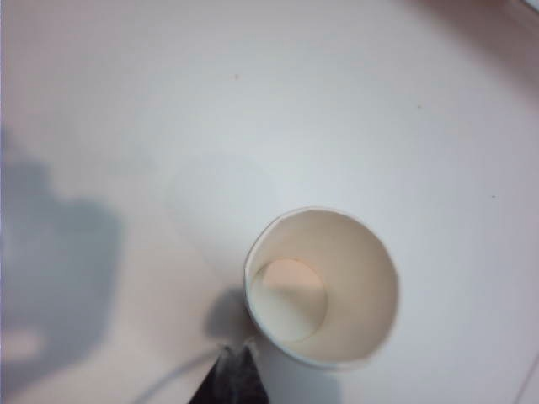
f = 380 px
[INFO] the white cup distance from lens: 0.267 m
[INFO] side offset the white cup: right: 0.039 m
